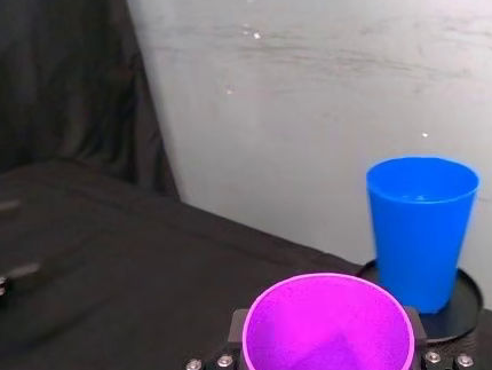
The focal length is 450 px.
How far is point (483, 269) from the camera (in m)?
0.731
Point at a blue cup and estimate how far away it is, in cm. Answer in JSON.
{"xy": [421, 228], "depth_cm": 23.9}
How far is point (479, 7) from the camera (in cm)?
58.3
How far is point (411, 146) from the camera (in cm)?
71.8
